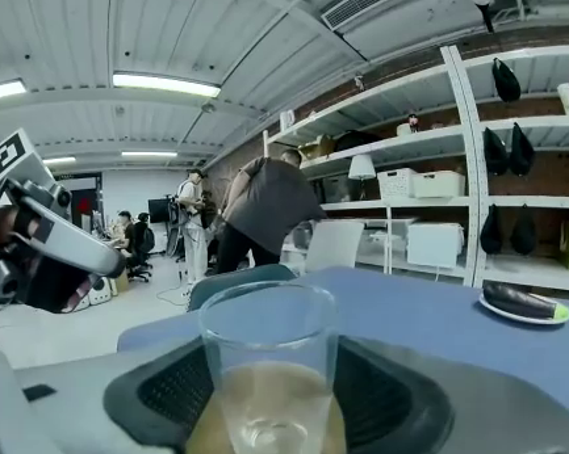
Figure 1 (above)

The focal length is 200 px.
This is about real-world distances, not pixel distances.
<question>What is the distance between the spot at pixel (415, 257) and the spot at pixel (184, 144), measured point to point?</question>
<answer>4.80 m</answer>
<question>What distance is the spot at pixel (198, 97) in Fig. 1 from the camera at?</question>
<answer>2.45 m</answer>
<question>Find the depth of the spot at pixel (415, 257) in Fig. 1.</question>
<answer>1.08 m</answer>
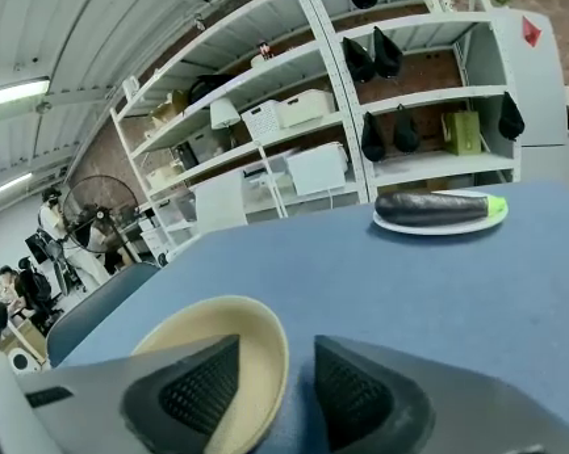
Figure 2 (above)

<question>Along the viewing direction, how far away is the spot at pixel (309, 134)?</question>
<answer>1.61 m</answer>
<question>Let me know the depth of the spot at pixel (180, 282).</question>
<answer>0.29 m</answer>
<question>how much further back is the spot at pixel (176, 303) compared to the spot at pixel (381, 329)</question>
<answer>0.11 m</answer>
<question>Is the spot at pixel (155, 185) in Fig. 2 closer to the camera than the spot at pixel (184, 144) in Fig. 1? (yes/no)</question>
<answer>Yes</answer>
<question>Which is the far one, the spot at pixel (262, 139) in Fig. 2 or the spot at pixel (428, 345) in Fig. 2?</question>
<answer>The spot at pixel (262, 139) in Fig. 2</answer>
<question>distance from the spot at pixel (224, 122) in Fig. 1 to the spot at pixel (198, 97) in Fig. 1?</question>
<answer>1.07 m</answer>
